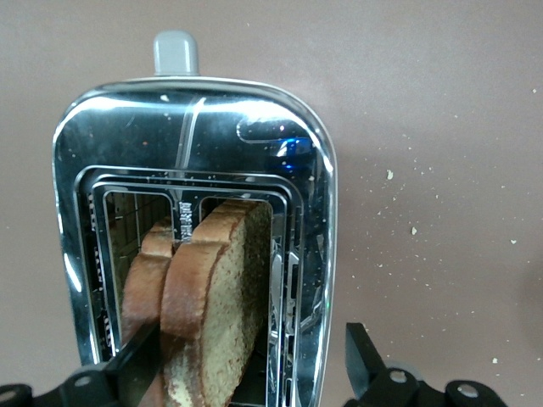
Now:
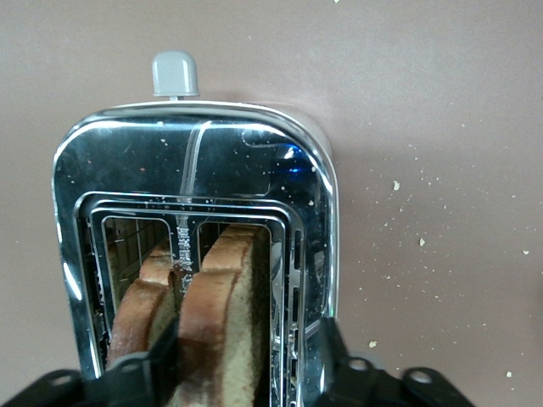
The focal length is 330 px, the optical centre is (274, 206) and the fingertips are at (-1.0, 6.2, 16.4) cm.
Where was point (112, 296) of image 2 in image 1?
[112, 272]
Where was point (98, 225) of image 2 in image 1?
[100, 199]
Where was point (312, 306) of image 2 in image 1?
[310, 281]
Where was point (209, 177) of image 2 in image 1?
[211, 152]
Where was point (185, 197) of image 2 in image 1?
[187, 171]
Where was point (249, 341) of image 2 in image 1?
[238, 316]
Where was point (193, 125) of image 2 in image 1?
[195, 100]
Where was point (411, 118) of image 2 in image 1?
[405, 108]
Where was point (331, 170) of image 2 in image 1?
[331, 149]
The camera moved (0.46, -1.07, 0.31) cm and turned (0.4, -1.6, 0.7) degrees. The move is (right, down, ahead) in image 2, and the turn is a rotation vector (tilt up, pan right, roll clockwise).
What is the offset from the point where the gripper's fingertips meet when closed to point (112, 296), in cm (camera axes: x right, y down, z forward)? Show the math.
In image 1: (112, 272)
Lens distortion: small
Corrected for the turn = (112, 272) rotated by (-0.4, 1.6, -0.7) degrees = (124, 275)
Parallax in y = 275 - 296 = -21 px
Pixels from centre = 275 - 206 = 69 px
Depth = (focal length · move down - pixels from centre · move ahead) / parallax = (330 · (-1.07) - 69 · 0.31) / (-21) = (-353.1 - 21.39) / (-21) = -374.49 / (-21) = 17.8 cm
Right of the camera = (x - centre x) · depth / focal length = (112 - 274) · 17.8 / 330 = -8.7 cm
Down from the camera = (y - centre y) · depth / focal length = (296 - 206) · 17.8 / 330 = 4.9 cm
Offset = (right, down, depth) - fingertips = (-8.7, 4.9, 17.8) - (-1.0, 6.2, 16.4) = (-7.7, -1.3, 1.4) cm
Between the fingers? no
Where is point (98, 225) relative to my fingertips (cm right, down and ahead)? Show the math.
In image 1: (100, 199)
Lens distortion: small
Corrected for the turn = (100, 199) rotated by (-0.4, 1.6, -0.7) degrees = (112, 203)
Parallax in y = 203 - 225 = -22 px
Pixels from centre = 203 - 206 = -3 px
Depth = (focal length · move down - pixels from centre · move ahead) / parallax = (330 · (-1.07) - (-3) · 0.31) / (-22) = (-353.1 - (-0.93)) / (-22) = -352.17 / (-22) = 16.0 cm
Right of the camera = (x - centre x) · depth / focal length = (98 - 274) · 16.0 / 330 = -8.5 cm
Down from the camera = (y - centre y) · depth / focal length = (225 - 206) · 16.0 / 330 = 0.9 cm
Offset = (right, down, depth) - fingertips = (-8.5, 0.9, 16.0) - (-1.0, 6.2, 16.4) = (-7.5, -5.3, -0.4) cm
Between the fingers? no
